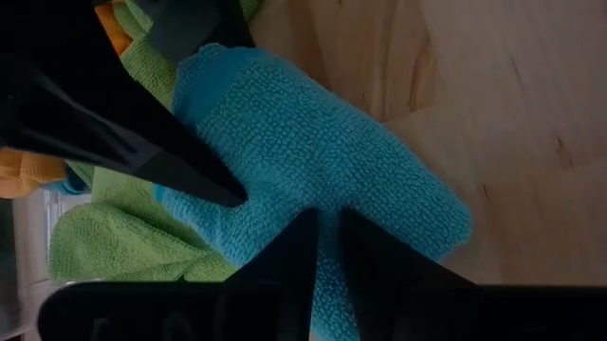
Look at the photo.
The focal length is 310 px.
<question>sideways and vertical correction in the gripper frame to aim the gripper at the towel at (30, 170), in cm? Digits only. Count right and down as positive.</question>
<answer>[-22.1, 2.2]</answer>
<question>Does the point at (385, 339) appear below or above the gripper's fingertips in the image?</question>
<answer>Below</answer>
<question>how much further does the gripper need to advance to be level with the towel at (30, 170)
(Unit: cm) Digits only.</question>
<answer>12.2</answer>
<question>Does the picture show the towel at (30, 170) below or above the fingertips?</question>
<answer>Above</answer>
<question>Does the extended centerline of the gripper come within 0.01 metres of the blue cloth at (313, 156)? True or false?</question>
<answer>False</answer>
